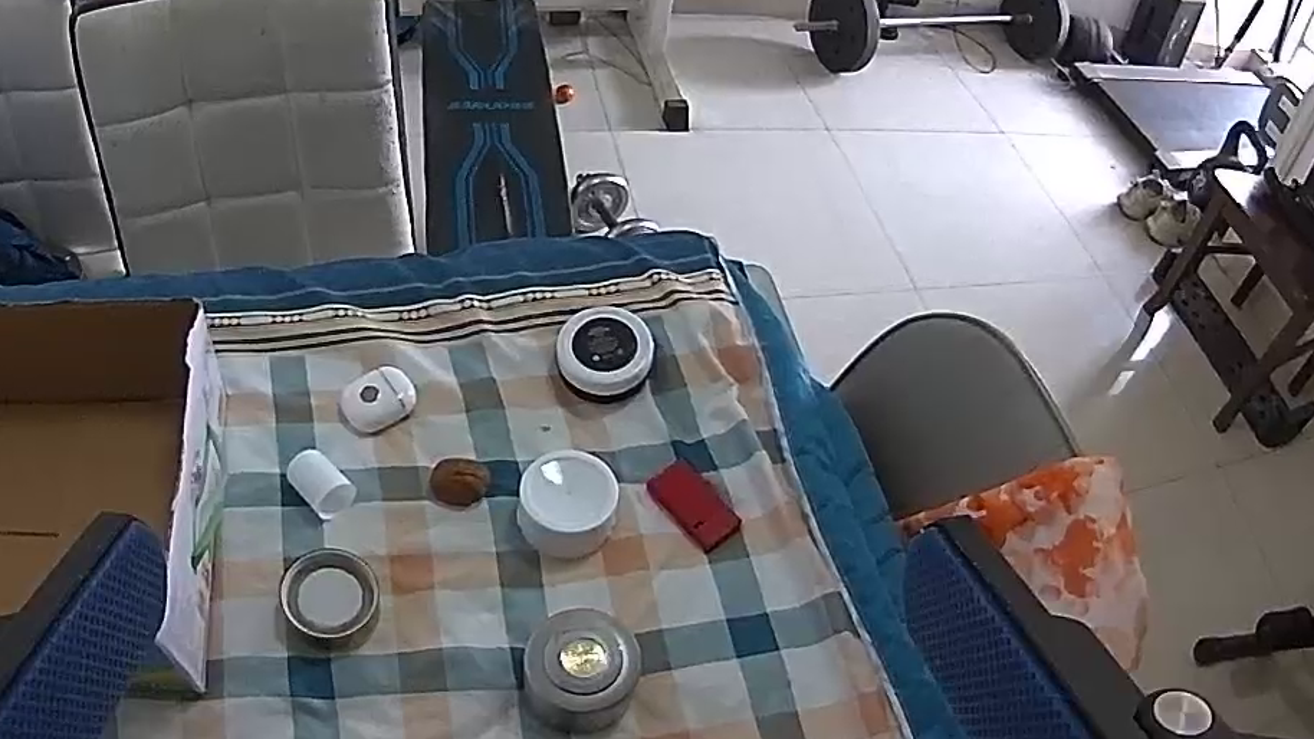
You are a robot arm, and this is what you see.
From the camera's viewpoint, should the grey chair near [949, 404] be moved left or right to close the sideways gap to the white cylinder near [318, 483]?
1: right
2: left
2
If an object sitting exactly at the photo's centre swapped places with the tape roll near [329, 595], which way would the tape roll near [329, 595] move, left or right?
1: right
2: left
1
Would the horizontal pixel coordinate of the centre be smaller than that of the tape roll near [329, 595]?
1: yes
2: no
2
